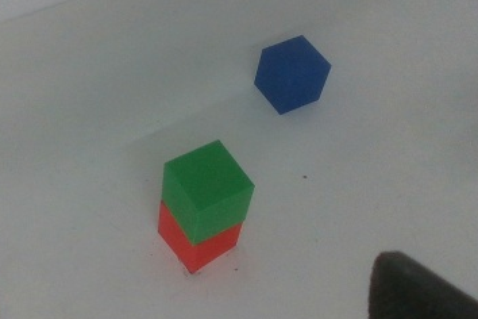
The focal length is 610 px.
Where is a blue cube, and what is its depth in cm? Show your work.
Pixel: (293, 69)
Edge pixels: (269, 46), (314, 100)
Size in the image = sqrt((314 - 269)^2 + (100 - 46)^2) = 70 px
True size: about 7.4 cm
Distance from the camera = focal length * true size / size in the image = 610 * 7.4 / 70 = 64.5 cm
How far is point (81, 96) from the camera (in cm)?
64.4
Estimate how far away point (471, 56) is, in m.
0.70
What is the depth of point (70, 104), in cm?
63.6
